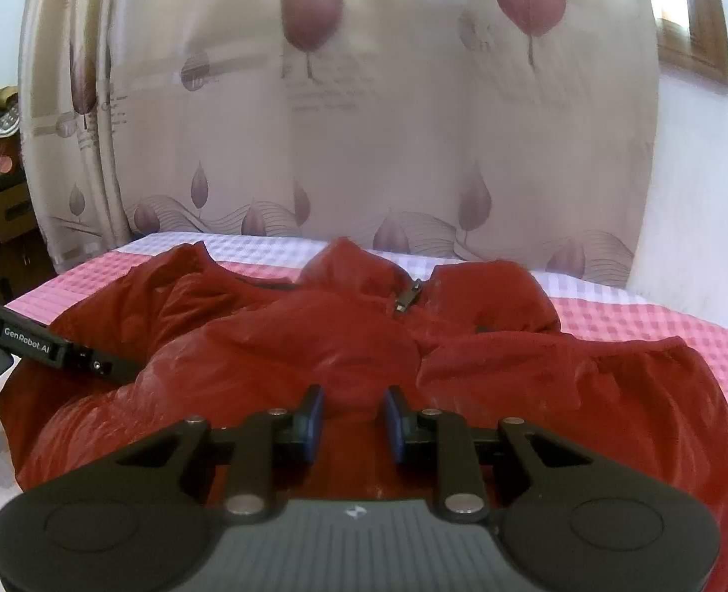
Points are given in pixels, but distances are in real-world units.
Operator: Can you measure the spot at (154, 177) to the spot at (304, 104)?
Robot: About 0.363 metres.
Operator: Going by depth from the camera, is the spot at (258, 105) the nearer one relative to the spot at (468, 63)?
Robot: no
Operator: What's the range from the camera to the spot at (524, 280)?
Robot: Maybe 0.294 metres.
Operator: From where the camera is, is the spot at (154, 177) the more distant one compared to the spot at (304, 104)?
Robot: yes
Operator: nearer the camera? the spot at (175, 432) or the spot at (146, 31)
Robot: Going with the spot at (175, 432).
